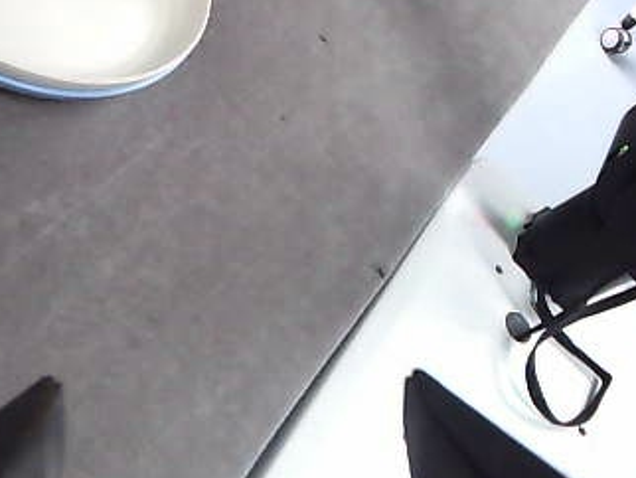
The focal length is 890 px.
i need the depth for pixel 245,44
54.1 centimetres
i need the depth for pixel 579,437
56.7 centimetres
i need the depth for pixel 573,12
79.0 centimetres
